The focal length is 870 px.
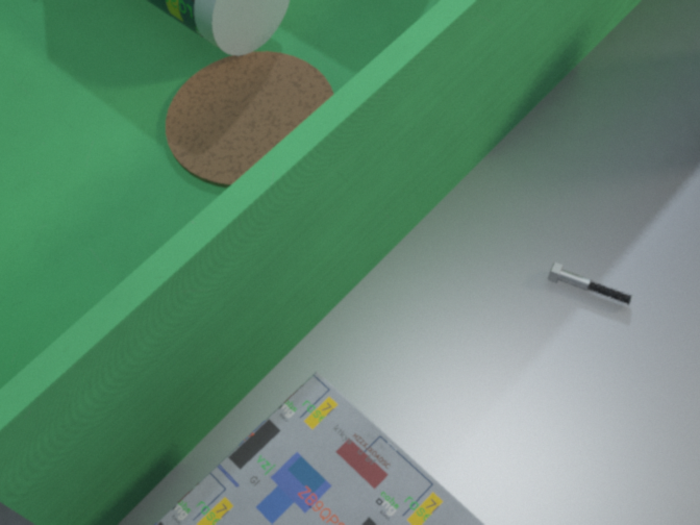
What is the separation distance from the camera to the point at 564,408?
0.392 metres

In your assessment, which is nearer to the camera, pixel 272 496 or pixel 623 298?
pixel 272 496

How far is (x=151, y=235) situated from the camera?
457 millimetres

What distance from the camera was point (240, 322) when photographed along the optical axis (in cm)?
36.3

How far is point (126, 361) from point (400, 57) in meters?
0.160

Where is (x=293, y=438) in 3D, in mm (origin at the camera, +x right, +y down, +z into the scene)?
(-22, 67, 332)

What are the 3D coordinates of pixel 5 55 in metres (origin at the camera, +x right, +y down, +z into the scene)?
(-0.215, -0.129, 0.538)

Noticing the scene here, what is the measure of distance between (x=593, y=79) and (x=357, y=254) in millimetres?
182

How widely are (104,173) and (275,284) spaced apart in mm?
166

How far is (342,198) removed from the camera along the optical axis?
37.0 cm

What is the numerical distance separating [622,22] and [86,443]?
1.249 ft

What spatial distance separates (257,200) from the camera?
1.050 feet

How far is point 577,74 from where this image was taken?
1.615 ft

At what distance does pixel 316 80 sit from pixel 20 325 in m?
0.210

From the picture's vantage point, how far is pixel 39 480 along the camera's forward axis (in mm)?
314

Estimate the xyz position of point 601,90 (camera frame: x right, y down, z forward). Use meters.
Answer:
(0.140, -0.096, 0.485)

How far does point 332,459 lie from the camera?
326 mm

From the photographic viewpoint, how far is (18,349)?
0.429 m

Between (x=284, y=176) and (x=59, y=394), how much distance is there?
0.366ft
